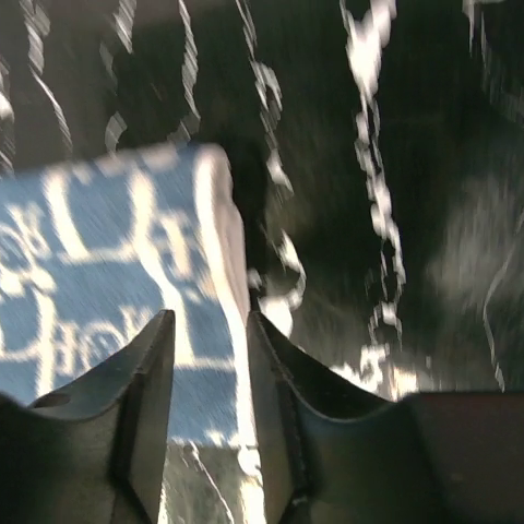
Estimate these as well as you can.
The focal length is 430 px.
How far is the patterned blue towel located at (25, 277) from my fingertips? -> The gap is 0.106 m.
